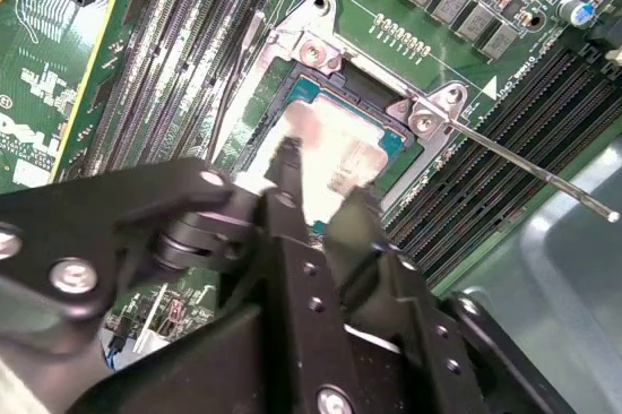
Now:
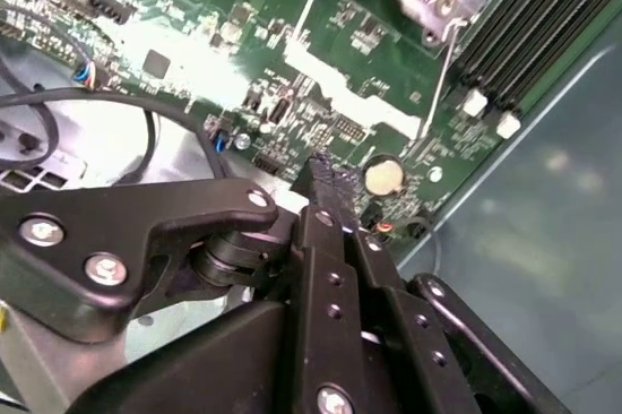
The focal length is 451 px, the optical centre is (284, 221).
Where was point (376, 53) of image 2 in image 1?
hidden
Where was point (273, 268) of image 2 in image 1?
moved
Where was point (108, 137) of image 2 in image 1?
hidden
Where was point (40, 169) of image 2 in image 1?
out of view
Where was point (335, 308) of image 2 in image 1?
on the gripper
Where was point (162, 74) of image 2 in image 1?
hidden
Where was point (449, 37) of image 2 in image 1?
hidden
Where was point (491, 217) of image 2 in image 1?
out of view
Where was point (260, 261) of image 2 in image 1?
moved
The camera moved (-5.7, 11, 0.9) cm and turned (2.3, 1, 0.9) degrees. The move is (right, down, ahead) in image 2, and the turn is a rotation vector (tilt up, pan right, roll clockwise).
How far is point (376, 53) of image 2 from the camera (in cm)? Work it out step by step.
In image 1: hidden, so can't triangulate
Estimated depth ≈ 20.1 cm
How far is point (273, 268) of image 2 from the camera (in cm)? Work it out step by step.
In image 1: it moved, so can't triangulate
Estimated depth ≈ 11.5 cm
